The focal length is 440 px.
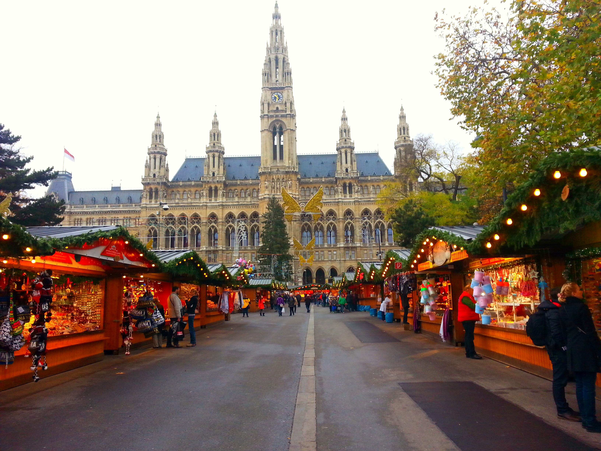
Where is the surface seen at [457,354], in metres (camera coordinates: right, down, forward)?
(3.76, 3.08, 10.45)

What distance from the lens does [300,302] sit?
56438 millimetres

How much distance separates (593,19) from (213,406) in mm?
10558

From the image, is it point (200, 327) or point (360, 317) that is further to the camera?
point (360, 317)

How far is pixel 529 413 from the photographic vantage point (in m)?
5.45

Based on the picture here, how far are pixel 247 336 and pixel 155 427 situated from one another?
35.0ft

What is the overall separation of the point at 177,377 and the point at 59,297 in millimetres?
3145

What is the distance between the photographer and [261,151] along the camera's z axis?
70.5m

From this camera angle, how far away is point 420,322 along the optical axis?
15.7 meters

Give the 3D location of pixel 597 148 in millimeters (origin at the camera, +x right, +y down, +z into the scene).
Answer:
(3868, -1000, 5676)

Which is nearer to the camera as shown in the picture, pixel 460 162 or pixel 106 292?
pixel 106 292

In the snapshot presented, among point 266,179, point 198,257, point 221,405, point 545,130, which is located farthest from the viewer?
point 266,179

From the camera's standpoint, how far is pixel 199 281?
763 inches

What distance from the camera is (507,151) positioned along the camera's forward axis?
1367 centimetres

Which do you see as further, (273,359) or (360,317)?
(360,317)

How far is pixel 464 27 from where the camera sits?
15375 mm

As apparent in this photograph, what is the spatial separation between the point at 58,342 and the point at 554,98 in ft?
40.3

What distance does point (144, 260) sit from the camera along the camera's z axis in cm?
1130

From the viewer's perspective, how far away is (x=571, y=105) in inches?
408

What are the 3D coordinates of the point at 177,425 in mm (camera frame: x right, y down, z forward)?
(-1472, 2401, 5242)

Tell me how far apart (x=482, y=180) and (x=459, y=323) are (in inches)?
249

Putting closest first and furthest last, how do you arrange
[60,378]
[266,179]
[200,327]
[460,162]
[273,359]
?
[60,378]
[273,359]
[200,327]
[460,162]
[266,179]

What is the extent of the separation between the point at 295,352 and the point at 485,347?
4.63 metres
